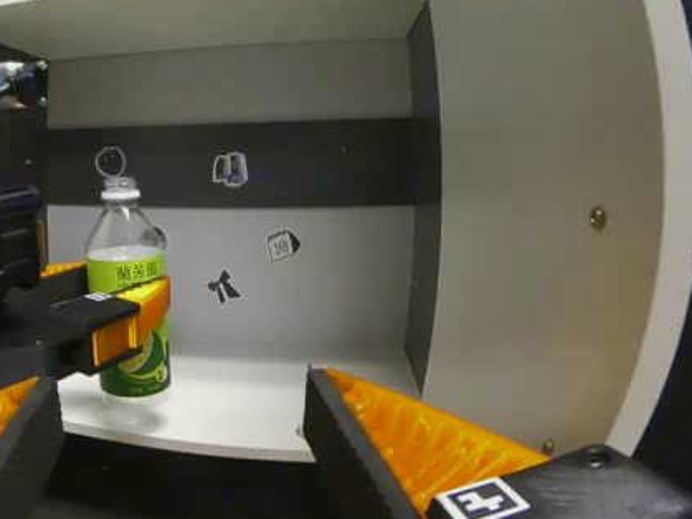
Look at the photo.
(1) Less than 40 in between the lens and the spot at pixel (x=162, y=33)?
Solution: Yes.
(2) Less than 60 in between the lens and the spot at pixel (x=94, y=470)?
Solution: Yes.
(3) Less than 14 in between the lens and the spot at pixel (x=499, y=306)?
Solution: Yes.
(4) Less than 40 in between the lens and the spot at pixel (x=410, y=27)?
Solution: Yes.
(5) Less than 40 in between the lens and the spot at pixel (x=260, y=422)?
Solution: Yes.
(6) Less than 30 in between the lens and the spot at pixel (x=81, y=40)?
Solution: Yes.
